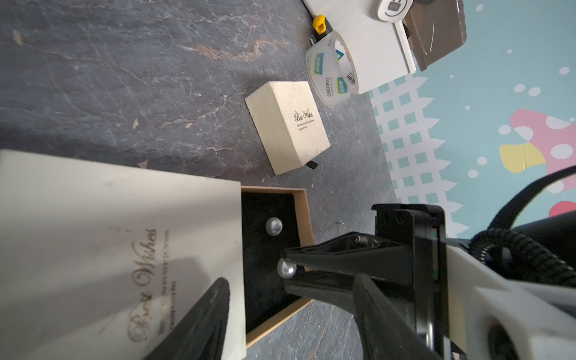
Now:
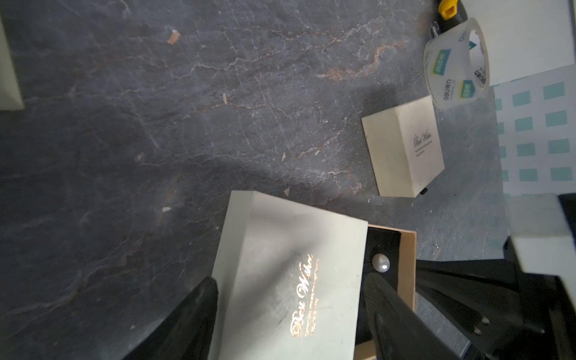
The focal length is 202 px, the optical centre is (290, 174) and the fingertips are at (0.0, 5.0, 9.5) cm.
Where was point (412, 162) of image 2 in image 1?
[295, 134]
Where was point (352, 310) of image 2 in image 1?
[236, 282]
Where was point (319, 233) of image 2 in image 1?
[163, 201]
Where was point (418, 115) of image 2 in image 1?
[296, 94]
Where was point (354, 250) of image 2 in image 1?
[226, 215]
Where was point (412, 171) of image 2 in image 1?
[295, 142]
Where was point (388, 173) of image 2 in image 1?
[276, 148]
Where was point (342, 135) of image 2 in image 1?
[222, 111]
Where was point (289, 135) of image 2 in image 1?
[143, 101]
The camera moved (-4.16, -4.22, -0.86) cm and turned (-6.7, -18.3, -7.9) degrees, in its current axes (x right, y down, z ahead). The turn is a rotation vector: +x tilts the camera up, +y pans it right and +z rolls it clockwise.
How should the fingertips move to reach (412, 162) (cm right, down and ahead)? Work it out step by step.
Match in image 1: (295, 134)
Lens distortion: small
Without the rotation = (295, 134) rotated by (6.7, 18.3, 7.9) degrees = (372, 111)
Parallax in y = 111 − 162 = -51 px
Pixels from centre = 111 − 174 = -63 px
Depth = (focal length × move down − pixels from centre × move ahead) / parallax = (202 × (-4.22) − (-63) × (-0.86)) / (-51) = (-852.44 − 54.18) / (-51) = -906.62 / (-51) = 17.8 cm
Right of the camera = (x − centre x) × depth / focal length = (412 − 290) × 17.8 / 202 = 10.8 cm
Down from the camera = (y − centre y) × depth / focal length = (162 − 174) × 17.8 / 202 = -1.1 cm
From the fingertips = (right, down, depth) − fingertips = (10.8, -1.1, 17.8) − (0.0, 5.0, 9.5) = (10.8, -6.1, 8.3) cm
Between the fingers? no
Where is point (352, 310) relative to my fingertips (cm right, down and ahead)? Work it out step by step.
Match in image 1: (236, 282)
Lens distortion: small
Without the rotation = (236, 282) rotated by (6.7, 18.3, 7.9) degrees = (291, 246)
Parallax in y = 246 − 310 = -64 px
Pixels from centre = 246 − 174 = 72 px
Depth = (focal length × move down − pixels from centre × move ahead) / parallax = (202 × (-4.22) − 72 × (-0.86)) / (-64) = (-852.44 − (-61.92)) / (-64) = -790.52 / (-64) = 12.4 cm
Right of the camera ≈ 3.8 cm
Down from the camera ≈ 7.8 cm
From the fingertips = (right, down, depth) − fingertips = (3.8, 7.8, 12.4) − (0.0, 5.0, 9.5) = (3.8, 2.8, 2.9) cm
Between the fingers? no
